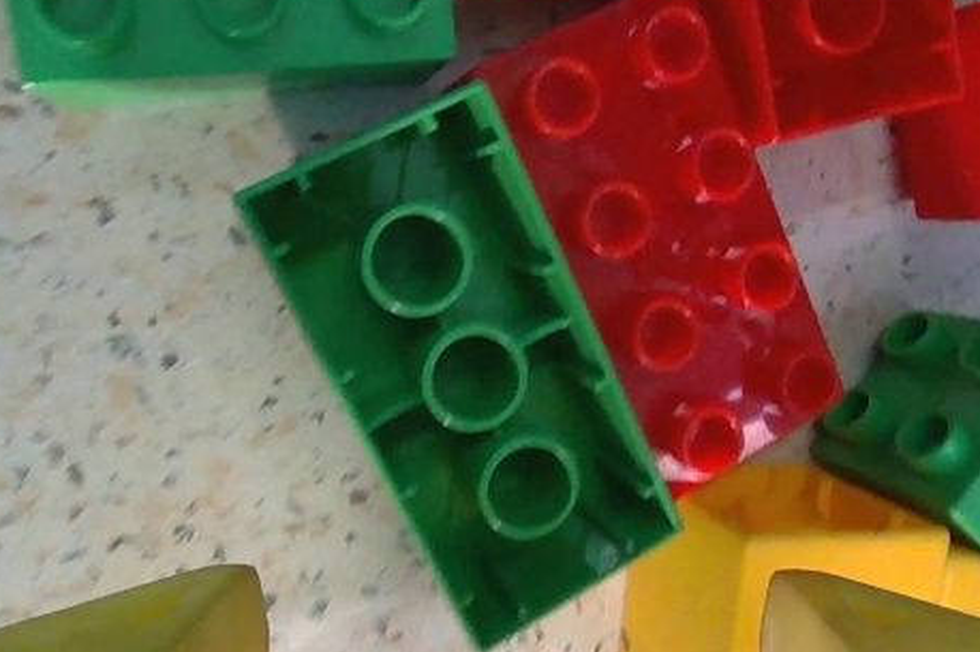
Input: Along the viewing direction, how far away is the upturned green brick at pixel (458, 385) in cm? Digits only.
Output: 10.5
Input: Does the ray from the fingers go within 3cm of the upturned green brick at pixel (458, 385)?
Output: Yep.
